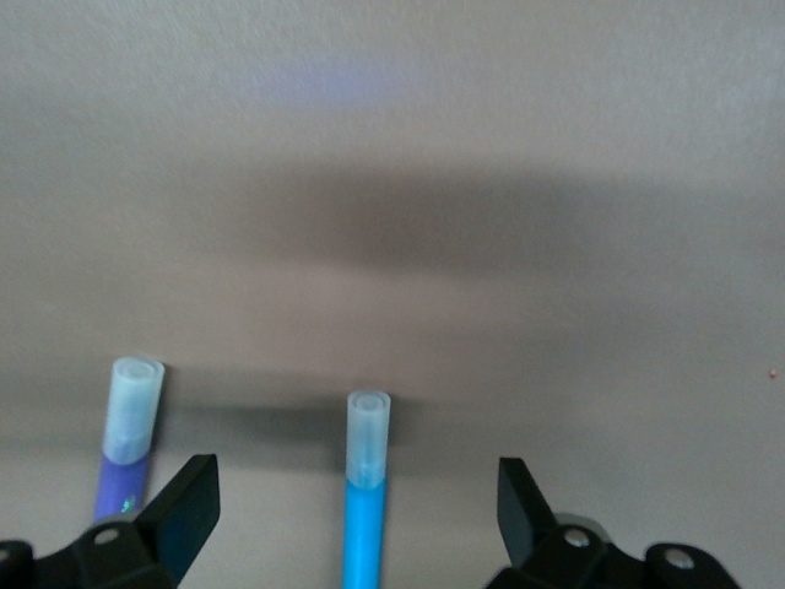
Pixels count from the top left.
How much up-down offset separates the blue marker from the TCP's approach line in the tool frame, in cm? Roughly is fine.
2 centimeters down
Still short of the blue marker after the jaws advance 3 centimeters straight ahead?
No
